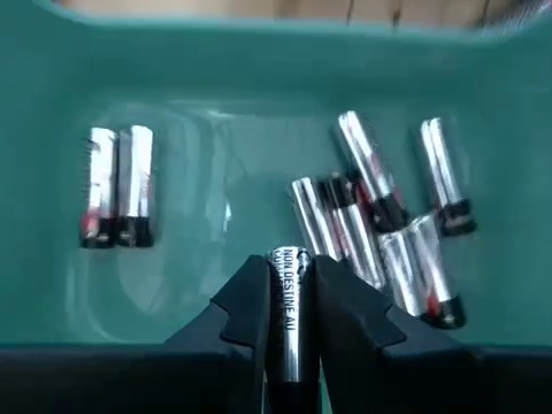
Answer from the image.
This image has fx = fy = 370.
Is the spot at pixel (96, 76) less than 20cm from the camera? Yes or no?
yes
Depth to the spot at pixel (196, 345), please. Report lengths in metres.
Estimated at 0.058m.
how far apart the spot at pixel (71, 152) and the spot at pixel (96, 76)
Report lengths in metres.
0.031m
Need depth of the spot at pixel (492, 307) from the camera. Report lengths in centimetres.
I'd say 16.0cm.
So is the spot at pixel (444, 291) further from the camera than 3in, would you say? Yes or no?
yes
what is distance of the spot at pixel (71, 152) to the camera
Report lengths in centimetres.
Around 14.4cm.
